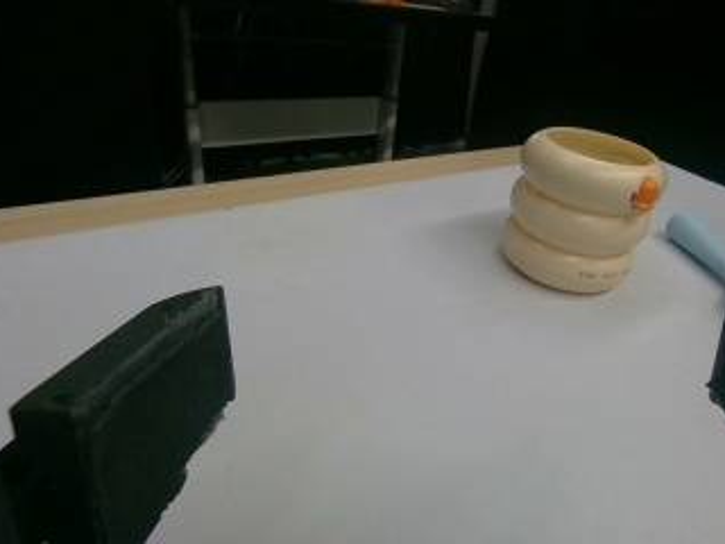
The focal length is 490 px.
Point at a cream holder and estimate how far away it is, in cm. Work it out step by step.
Location: (590, 187)
Opposite edges: (513, 195), (645, 226)
Size in the image = √((645 − 513)² + (226 − 195)²) = 136 px
Actual size ≈ 9.2 cm
Distance from the camera = focal length × actual size / size in the image = 490 × 9.2 / 136 = 33.1 cm
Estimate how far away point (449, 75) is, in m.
2.41
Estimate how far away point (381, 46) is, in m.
1.84
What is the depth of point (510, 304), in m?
0.33
